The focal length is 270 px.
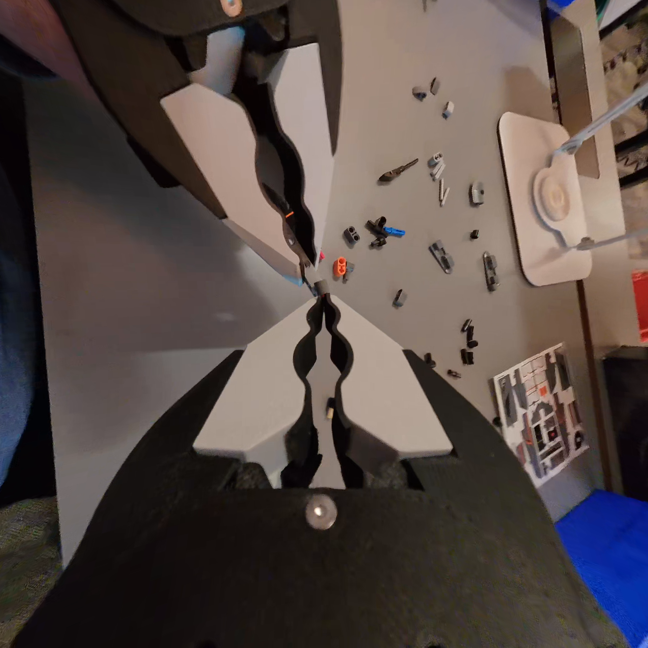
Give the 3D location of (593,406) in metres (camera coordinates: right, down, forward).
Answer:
(0.384, 0.117, 0.387)

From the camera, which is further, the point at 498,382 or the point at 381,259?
the point at 498,382

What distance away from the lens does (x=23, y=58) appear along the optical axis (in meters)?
0.13

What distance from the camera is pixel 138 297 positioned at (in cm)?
17.8

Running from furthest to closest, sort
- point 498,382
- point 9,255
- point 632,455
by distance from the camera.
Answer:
point 632,455, point 498,382, point 9,255

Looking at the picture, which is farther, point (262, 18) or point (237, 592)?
point (262, 18)

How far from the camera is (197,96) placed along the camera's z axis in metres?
0.09

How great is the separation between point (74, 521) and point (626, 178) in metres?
2.32

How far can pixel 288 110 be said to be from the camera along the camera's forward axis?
0.361 ft

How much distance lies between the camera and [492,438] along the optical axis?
67 millimetres

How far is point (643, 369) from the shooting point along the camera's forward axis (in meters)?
0.37

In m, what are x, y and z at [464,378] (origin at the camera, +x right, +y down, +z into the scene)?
(0.150, 0.059, 0.291)

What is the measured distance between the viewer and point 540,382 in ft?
1.12

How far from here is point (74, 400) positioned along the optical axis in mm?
162

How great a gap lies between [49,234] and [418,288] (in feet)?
0.93

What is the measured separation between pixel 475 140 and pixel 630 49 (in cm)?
391.3

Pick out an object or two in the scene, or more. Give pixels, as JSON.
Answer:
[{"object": "small grey bushing", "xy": [322, 287]}]

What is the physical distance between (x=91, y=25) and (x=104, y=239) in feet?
0.43
